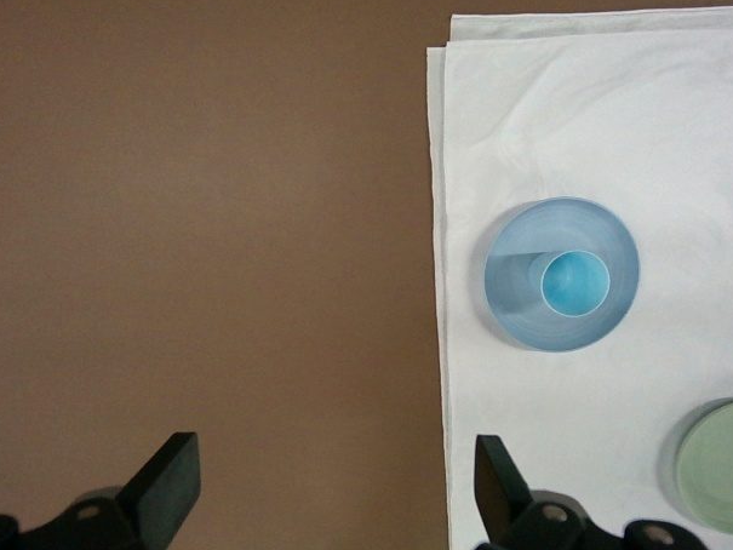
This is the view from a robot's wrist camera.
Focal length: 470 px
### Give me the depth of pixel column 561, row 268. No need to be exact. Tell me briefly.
About 23 inches from the camera.

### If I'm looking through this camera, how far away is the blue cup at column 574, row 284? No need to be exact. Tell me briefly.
About 23 inches from the camera.

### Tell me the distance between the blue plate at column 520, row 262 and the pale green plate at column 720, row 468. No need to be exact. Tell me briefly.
Roughly 16 inches in a straight line.

